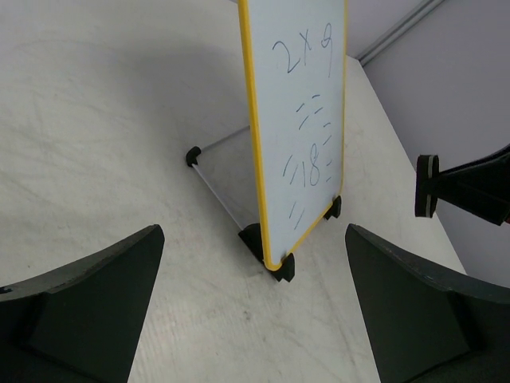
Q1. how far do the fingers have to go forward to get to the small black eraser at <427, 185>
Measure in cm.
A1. Roughly 14.6 cm ahead of the tips.

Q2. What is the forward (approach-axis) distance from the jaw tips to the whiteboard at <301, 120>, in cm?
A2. About 17.4 cm along the axis.

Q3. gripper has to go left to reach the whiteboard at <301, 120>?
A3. No

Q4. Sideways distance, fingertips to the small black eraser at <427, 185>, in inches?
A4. Looks like 7.5 in right.

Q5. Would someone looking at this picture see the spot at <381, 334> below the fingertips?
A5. Yes.

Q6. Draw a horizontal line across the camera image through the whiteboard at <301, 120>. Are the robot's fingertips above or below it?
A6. The robot's fingertips appear below the whiteboard at <301, 120> in the camera image.

